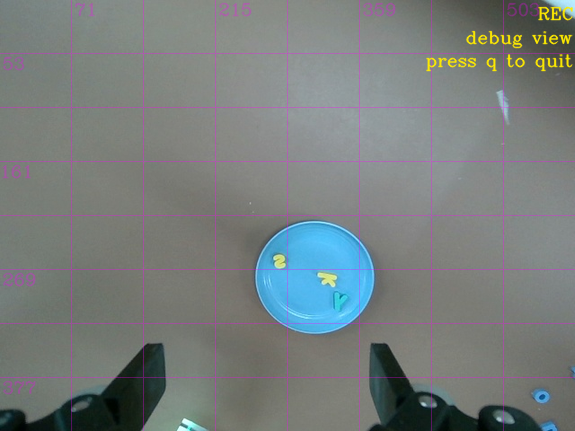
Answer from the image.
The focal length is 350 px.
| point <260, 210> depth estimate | 590 millimetres |
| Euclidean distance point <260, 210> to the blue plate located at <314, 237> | 102 millimetres |
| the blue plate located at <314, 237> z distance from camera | 589 millimetres |
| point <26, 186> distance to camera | 602 millimetres |
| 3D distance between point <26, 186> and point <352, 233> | 572 millimetres |
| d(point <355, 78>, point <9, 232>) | 658 millimetres |
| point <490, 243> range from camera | 583 millimetres |
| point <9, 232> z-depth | 620 millimetres |
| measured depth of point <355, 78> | 543 millimetres |
